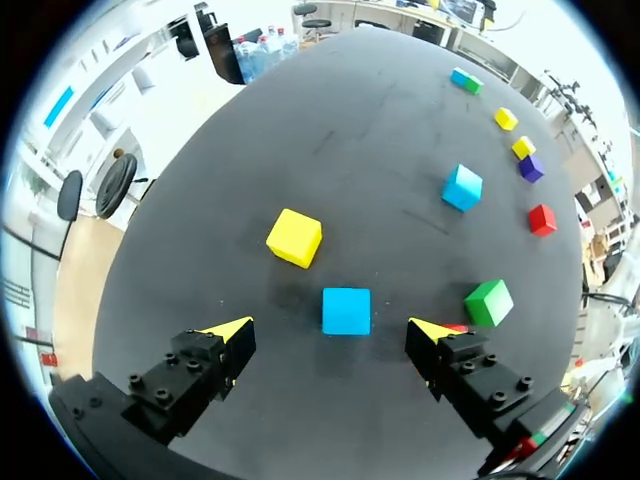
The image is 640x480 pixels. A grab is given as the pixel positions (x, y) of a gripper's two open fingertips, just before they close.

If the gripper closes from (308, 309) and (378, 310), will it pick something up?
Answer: Yes

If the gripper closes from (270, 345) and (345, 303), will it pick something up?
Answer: No

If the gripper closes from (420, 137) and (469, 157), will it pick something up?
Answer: No

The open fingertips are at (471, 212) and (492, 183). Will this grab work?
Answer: No

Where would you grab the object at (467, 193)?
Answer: [[436, 179], [477, 205]]

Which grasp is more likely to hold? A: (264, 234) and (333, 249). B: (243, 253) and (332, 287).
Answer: A

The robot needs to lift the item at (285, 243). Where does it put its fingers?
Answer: [[269, 231], [328, 256]]

